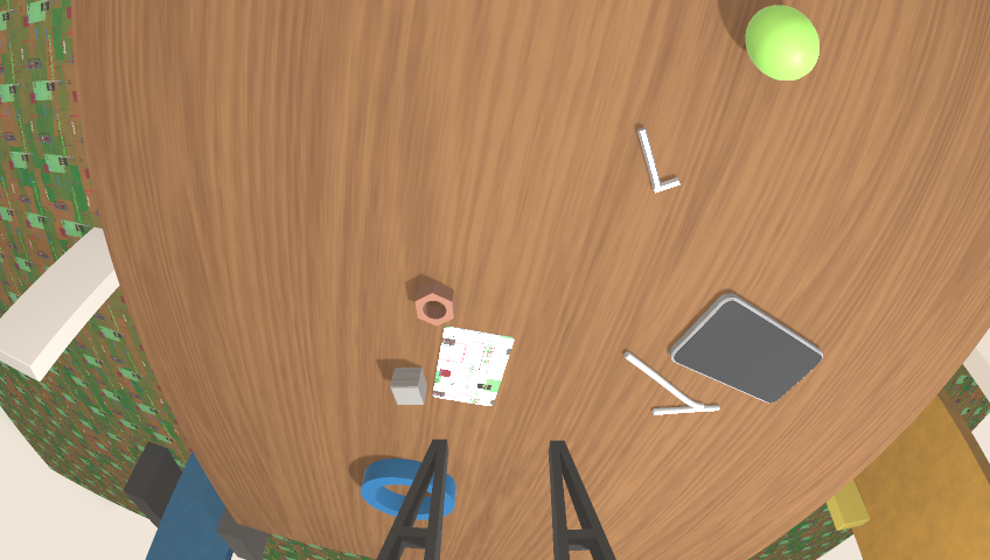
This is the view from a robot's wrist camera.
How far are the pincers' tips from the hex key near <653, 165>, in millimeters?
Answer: 200 mm.
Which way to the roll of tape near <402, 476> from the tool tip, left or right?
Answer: Left.
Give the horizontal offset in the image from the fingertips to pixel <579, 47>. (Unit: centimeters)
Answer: 4.2 cm to the right.
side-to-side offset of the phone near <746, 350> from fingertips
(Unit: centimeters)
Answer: 20.6 cm to the right.
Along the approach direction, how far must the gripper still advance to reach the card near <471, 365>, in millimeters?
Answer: 181 mm.
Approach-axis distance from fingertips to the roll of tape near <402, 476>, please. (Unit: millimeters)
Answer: 159 mm.
